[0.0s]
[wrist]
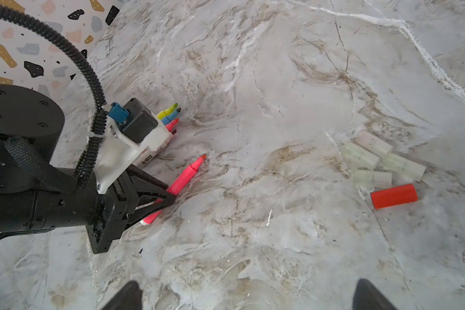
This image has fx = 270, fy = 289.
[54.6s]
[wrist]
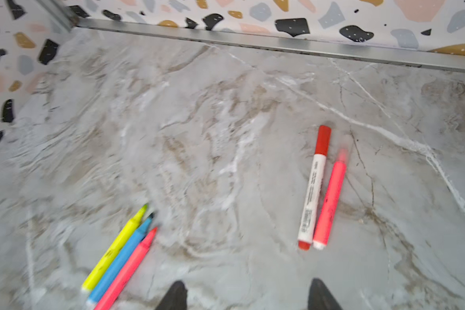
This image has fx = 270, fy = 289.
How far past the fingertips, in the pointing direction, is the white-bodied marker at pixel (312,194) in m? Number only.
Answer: 0.194
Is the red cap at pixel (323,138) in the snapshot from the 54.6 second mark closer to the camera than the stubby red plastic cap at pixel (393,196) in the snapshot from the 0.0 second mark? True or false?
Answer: false
